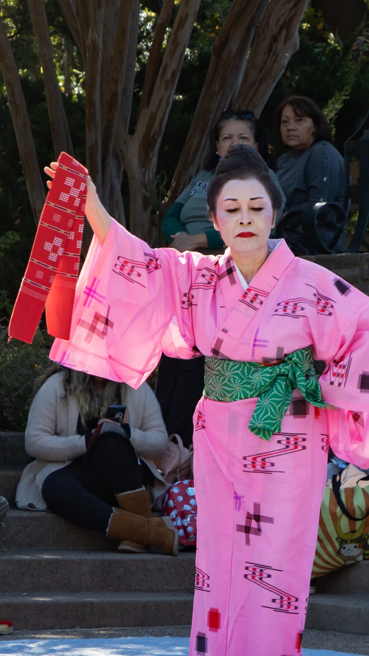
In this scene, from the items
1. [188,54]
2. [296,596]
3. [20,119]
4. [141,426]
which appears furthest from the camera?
[188,54]

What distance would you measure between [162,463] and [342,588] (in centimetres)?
172

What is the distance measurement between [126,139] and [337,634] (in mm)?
6869

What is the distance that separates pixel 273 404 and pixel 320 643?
2.60 m

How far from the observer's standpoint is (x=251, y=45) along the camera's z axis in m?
17.0

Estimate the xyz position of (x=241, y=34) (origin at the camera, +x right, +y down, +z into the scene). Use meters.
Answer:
(0.40, -2.03, 15.54)

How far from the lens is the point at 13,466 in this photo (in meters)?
12.4

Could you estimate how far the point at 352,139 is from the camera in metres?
12.6

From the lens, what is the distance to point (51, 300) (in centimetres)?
708

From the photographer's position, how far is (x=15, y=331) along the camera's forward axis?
22.8 ft

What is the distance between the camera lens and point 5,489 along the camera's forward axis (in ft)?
38.2

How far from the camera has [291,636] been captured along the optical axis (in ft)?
21.5

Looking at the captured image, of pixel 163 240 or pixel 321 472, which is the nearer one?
pixel 321 472

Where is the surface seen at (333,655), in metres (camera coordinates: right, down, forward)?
(0.54, 1.19, 8.16)

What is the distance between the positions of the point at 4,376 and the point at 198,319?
627 cm

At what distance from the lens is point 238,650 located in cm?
653

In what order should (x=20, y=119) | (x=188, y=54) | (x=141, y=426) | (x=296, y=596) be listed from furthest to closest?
(x=188, y=54) > (x=20, y=119) > (x=141, y=426) > (x=296, y=596)

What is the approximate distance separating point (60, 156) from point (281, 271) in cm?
75

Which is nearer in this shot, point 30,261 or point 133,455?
point 30,261

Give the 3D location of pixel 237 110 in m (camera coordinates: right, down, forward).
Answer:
(0.31, -1.29, 13.32)

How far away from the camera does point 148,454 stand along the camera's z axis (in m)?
11.1

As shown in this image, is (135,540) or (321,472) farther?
(135,540)

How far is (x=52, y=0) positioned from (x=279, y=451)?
15.6 m
